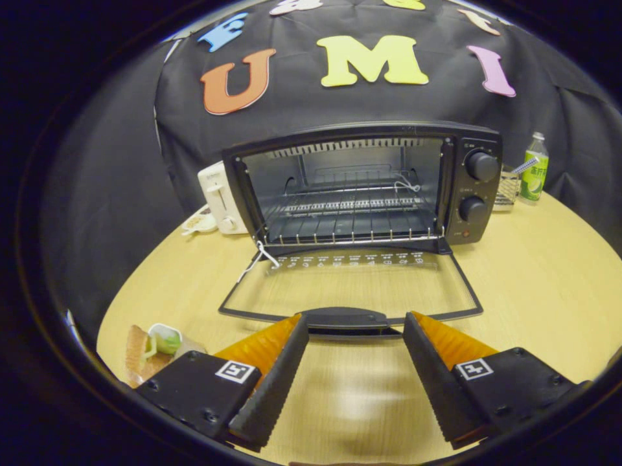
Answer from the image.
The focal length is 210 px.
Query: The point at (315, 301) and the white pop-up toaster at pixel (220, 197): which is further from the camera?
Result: white pop-up toaster at pixel (220, 197)
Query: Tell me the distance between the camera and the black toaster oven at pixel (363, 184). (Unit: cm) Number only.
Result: 39.7
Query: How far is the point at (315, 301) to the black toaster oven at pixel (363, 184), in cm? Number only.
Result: 28.0
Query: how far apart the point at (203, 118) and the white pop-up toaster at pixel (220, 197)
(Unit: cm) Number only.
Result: 52.3
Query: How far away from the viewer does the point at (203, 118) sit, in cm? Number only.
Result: 58.0
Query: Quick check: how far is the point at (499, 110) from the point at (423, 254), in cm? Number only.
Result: 69.9
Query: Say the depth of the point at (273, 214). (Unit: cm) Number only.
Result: 30.8
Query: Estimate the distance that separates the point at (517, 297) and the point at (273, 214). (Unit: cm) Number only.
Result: 34.2
